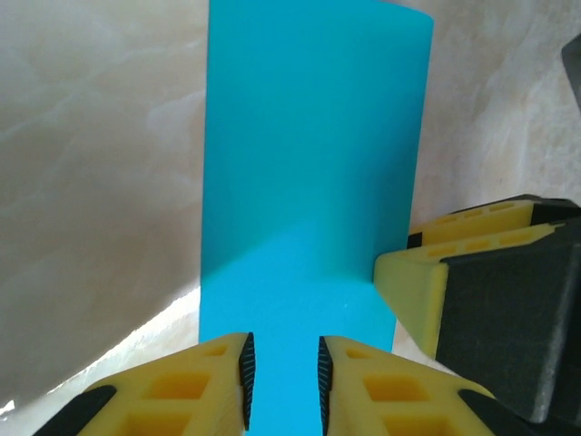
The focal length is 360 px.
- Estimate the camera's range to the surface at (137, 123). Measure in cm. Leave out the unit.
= 9.2
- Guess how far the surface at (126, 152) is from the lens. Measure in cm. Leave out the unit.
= 9.2
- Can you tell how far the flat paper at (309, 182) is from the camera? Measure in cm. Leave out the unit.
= 13.2
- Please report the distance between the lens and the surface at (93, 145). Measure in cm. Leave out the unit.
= 8.7
